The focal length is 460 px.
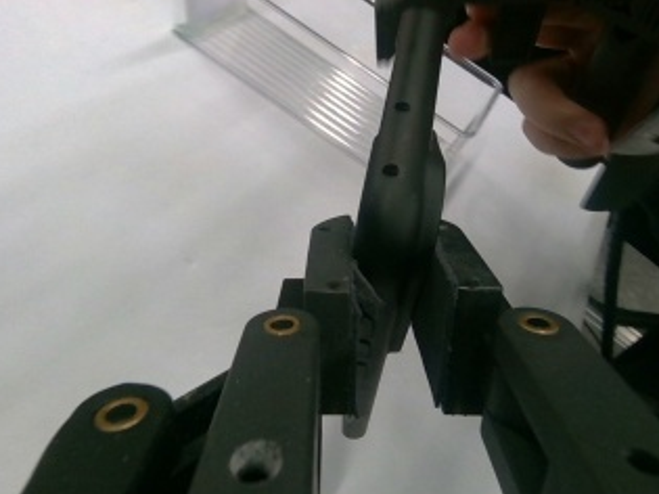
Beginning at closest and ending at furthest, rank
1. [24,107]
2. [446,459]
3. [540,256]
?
[446,459] → [24,107] → [540,256]

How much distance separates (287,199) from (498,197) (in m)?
0.199

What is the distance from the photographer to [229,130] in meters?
0.337

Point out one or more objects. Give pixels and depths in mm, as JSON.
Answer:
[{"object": "case", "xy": [400, 195], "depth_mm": 78}]

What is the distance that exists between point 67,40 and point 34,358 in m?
0.240

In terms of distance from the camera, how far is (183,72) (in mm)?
354

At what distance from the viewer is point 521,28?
18.3 centimetres

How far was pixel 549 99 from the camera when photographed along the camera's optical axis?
0.647ft

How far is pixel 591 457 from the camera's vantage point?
0.044m

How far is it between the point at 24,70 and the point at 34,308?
0.582 feet

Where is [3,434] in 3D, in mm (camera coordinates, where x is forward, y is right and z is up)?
(194, -140, -80)

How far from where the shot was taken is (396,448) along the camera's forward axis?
249 mm

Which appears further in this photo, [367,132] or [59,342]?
[367,132]

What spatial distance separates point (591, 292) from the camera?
0.378m

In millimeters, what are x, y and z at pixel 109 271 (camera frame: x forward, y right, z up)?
(250, -120, -13)

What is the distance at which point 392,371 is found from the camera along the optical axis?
0.274 meters

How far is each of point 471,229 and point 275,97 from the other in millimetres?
193

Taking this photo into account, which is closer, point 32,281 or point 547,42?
point 547,42
